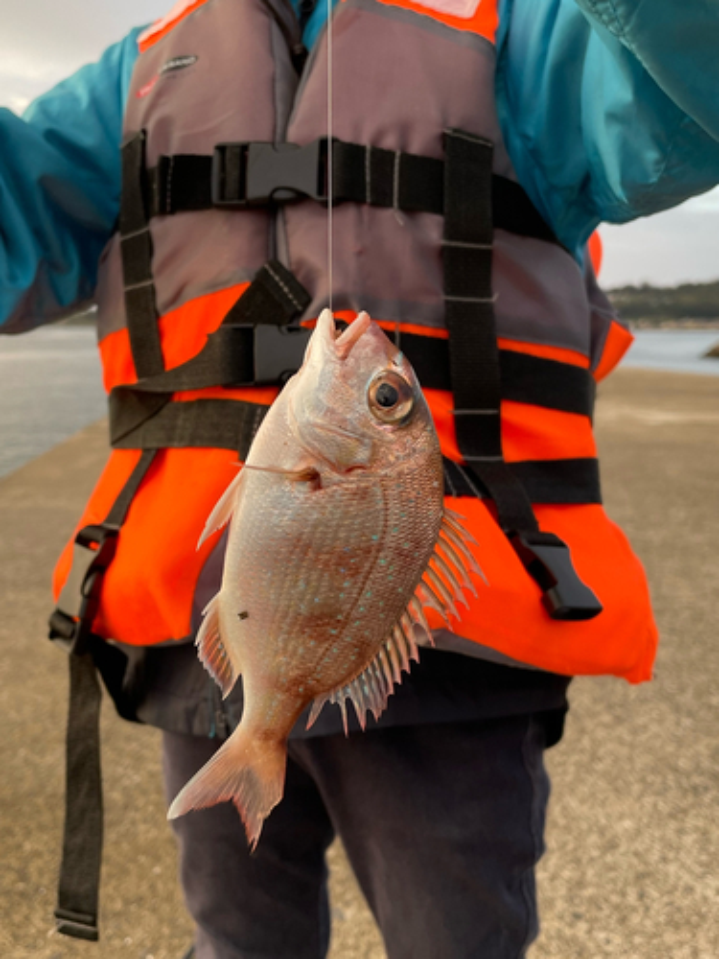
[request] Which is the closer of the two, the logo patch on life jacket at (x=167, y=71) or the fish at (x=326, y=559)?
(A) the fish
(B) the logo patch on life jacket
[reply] A
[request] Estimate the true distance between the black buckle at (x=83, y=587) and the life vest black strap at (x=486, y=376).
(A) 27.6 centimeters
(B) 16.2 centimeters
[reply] A
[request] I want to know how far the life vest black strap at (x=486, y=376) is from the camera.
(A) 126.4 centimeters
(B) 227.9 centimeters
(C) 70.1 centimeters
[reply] C
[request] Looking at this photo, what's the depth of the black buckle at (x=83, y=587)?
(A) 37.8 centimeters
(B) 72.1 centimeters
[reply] B
